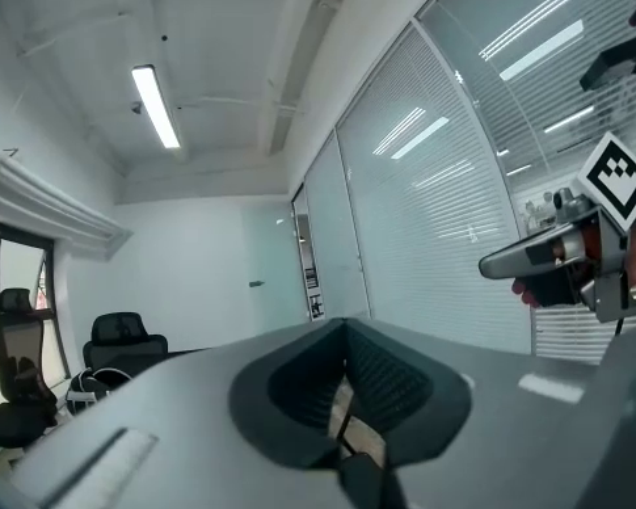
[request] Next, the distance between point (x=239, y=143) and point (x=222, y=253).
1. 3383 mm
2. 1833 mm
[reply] 2
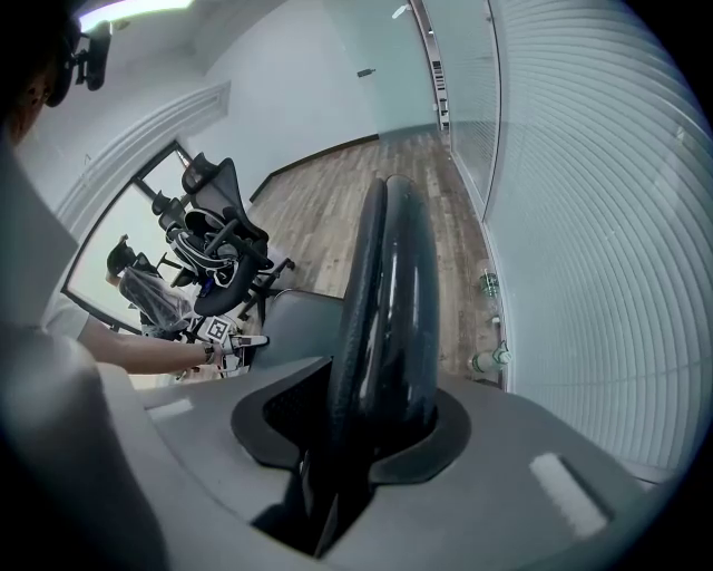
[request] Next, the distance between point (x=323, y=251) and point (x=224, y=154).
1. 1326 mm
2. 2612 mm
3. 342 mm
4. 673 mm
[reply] 2
